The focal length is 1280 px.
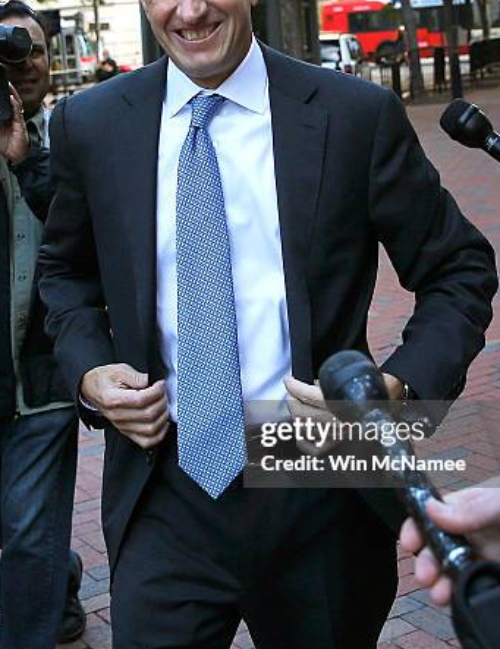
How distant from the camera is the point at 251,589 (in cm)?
242

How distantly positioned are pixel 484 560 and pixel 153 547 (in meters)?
1.33

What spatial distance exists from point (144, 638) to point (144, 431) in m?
0.39

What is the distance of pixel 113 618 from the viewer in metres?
2.49

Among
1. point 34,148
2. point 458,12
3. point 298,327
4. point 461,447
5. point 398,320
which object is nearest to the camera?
point 461,447

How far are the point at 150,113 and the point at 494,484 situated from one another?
1.32 m

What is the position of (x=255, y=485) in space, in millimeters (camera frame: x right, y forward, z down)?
(11, 2379, 298)

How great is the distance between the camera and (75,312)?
2.64 m

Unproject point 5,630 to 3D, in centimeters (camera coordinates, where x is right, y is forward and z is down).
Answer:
(-68, 360, 85)

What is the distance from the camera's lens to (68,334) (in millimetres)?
2598

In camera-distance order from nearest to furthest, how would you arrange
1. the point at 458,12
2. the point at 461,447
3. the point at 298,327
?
the point at 461,447, the point at 298,327, the point at 458,12

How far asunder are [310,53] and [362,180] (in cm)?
1947

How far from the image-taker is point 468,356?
7.77 feet

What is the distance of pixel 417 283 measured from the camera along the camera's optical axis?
2479 millimetres

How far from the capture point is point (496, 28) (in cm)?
5186

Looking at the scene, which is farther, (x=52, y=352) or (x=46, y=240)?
(x=52, y=352)

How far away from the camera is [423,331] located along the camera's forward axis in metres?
2.35

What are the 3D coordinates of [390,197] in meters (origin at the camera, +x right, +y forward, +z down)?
(0.27, 2.43, -0.24)

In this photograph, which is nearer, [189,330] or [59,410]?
[189,330]

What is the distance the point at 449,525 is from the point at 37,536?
2.53 meters

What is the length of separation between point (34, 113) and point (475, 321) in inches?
74.8

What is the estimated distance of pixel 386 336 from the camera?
7709 millimetres

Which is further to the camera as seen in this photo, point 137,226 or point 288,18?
point 288,18
